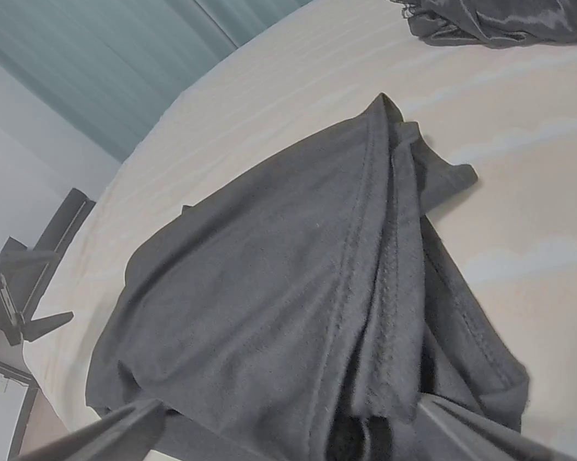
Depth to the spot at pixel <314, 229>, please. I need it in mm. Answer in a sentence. That's 157 mm.
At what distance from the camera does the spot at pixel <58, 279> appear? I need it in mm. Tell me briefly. 722 mm.
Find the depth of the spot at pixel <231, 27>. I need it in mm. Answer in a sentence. Its depth is about 1383 mm.
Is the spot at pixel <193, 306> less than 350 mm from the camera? Yes.
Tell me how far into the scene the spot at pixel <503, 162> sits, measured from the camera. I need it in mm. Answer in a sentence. The spot at pixel <503, 162> sits about 136 mm away.
